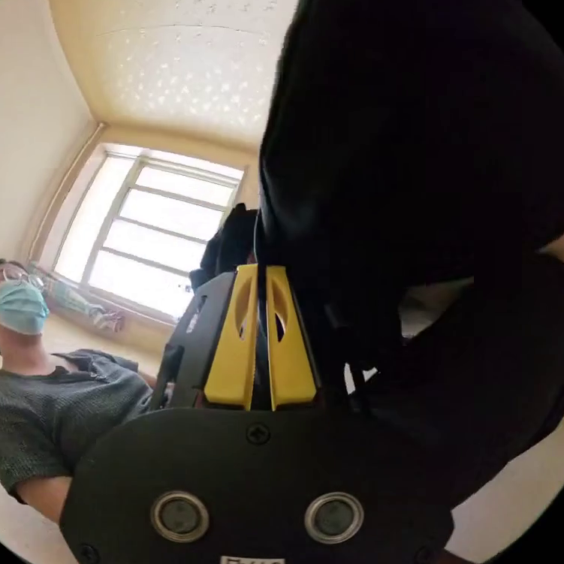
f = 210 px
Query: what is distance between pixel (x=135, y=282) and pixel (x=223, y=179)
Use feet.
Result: About 5.2 ft
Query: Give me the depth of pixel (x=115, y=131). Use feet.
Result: About 5.8 ft
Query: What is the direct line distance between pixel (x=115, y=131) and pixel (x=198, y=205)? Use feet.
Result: About 5.6 ft
